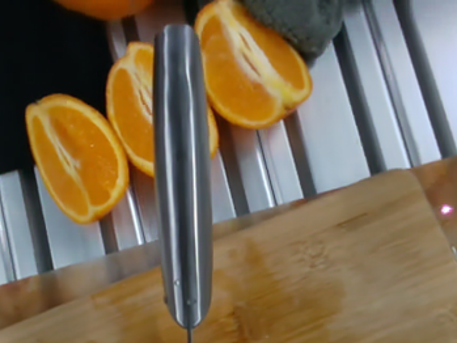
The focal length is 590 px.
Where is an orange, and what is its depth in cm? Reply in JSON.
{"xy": [75, 143], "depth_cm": 32.6}
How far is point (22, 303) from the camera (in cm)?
34.5
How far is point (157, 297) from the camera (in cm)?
32.4
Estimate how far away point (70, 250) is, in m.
0.35
